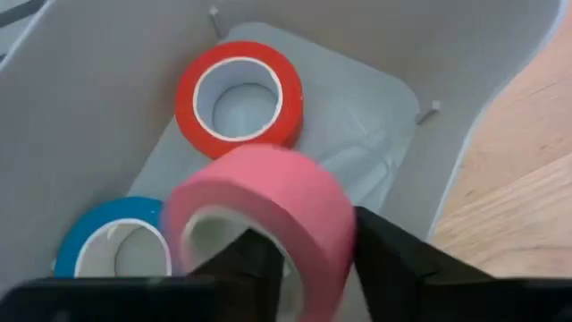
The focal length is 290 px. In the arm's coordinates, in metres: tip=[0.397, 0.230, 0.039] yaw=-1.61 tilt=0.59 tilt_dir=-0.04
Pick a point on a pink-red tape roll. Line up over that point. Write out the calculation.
Pink-red tape roll: pixel (269, 215)
Going straight down, the gripper lands at: (315, 214)
Offset right in the picture ~ -0.015 m
Offset up in the picture ~ -0.004 m
Picture right, in the arm's axes = (cos(yaw), sin(yaw)) = (cos(-1.61), sin(-1.61)) = (-0.039, -0.999)
Picture up, in the arm's axes = (-sin(yaw), cos(yaw)) = (0.999, -0.039)
Move = offset right * picture right + offset up * picture up = -0.015 * (-0.039, -0.999) + (-0.004) * (0.999, -0.039) = (-0.003, 0.015) m
Target = tip + move = (0.397, 0.230) + (-0.003, 0.015) = (0.394, 0.245) m
Length of the move = sqrt((-0.003)**2 + 0.015**2) = 0.015 m
Already lined up (within 0.02 m)? 0.015 < 0.02, so yes
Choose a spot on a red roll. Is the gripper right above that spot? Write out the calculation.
Red roll: pixel (239, 93)
Going straight down, the gripper lands at: (315, 214)
Offset right in the picture ~ -0.037 m
Offset up in the picture ~ 0.066 m
Picture right, in the arm's axes = (cos(yaw), sin(yaw)) = (cos(-1.61), sin(-1.61)) = (-0.039, -0.999)
Picture up, in the arm's axes = (-sin(yaw), cos(yaw)) = (0.999, -0.039)
Move = offset right * picture right + offset up * picture up = -0.037 * (-0.039, -0.999) + 0.066 * (0.999, -0.039) = (0.067, 0.034) m
Target = tip + move = (0.397, 0.230) + (0.067, 0.034) = (0.464, 0.264) m
Length of the move = sqrt(0.067**2 + 0.034**2) = 0.075 m
Lined up (within 0.02 m)? 0.075 >= 0.02, so no
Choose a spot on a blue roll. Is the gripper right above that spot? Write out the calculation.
Blue roll: pixel (108, 241)
Going straight down, the gripper lands at: (315, 214)
Offset right in the picture ~ -0.097 m
Offset up in the picture ~ -0.011 m
Picture right, in the arm's axes = (cos(yaw), sin(yaw)) = (cos(-1.61), sin(-1.61)) = (-0.039, -0.999)
Picture up, in the arm's axes = (-sin(yaw), cos(yaw)) = (0.999, -0.039)
Move = offset right * picture right + offset up * picture up = -0.097 * (-0.039, -0.999) + (-0.011) * (0.999, -0.039) = (-0.007, 0.097) m
Target = tip + move = (0.397, 0.230) + (-0.007, 0.097) = (0.390, 0.327) m
Length of the move = sqrt((-0.007)**2 + 0.097**2) = 0.097 m
Lined up (within 0.02 m)? 0.097 >= 0.02, so no
